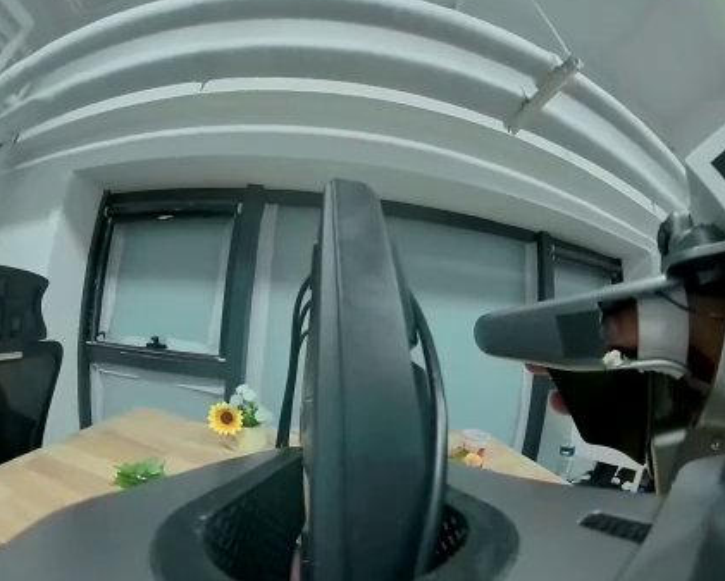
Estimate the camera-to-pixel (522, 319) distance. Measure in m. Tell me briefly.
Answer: From where the picture was taken, pixel (522, 319) is about 0.117 meters away.
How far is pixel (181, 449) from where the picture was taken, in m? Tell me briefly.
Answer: Relative to the camera, pixel (181, 449) sits at a depth of 0.526 meters.
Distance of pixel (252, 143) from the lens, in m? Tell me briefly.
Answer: Measured from the camera, pixel (252, 143) is 0.944 meters away.
